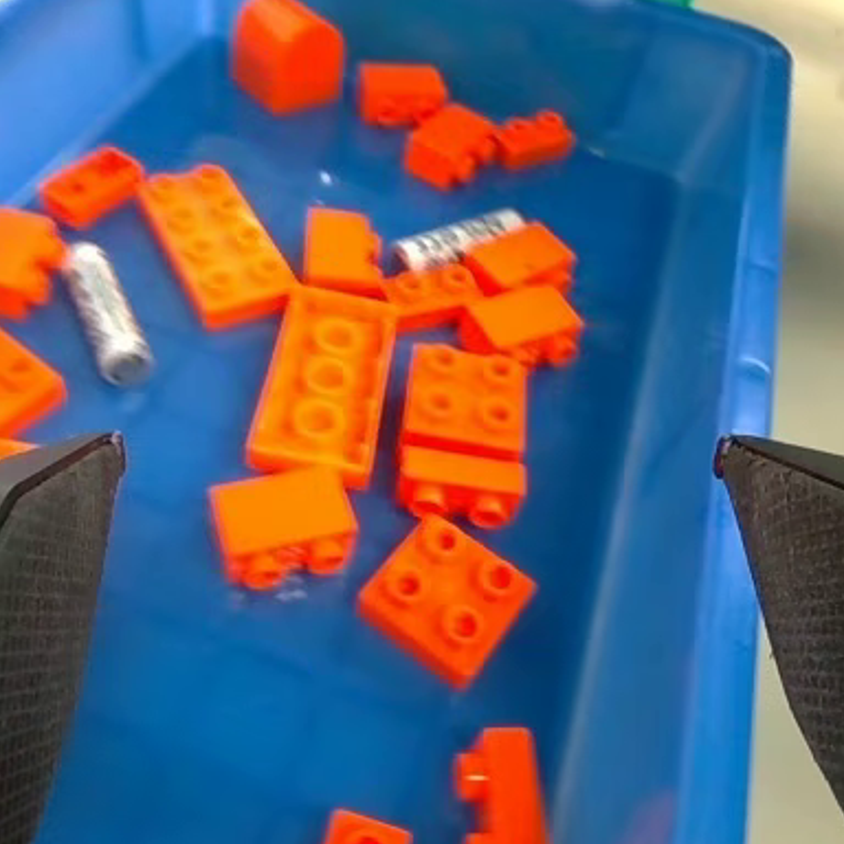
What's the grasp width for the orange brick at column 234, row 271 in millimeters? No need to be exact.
roughly 29 mm
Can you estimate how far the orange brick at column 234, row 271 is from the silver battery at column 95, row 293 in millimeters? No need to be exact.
roughly 40 mm
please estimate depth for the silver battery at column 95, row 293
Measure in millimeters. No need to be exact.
roughly 239 mm
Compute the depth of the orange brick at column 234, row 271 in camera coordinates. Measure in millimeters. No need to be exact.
roughly 253 mm
